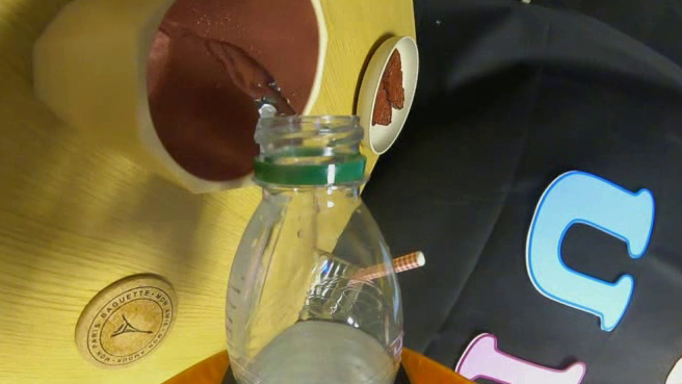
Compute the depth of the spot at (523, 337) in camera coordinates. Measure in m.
0.515 metres from the camera.
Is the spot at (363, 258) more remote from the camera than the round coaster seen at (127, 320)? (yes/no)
no
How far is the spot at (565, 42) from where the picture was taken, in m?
Looks like 0.694 metres.
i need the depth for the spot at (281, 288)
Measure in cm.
Depth: 8.9 centimetres.
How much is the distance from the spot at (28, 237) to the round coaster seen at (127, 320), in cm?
12.2 centimetres
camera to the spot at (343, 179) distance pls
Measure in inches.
About 3.6 inches.
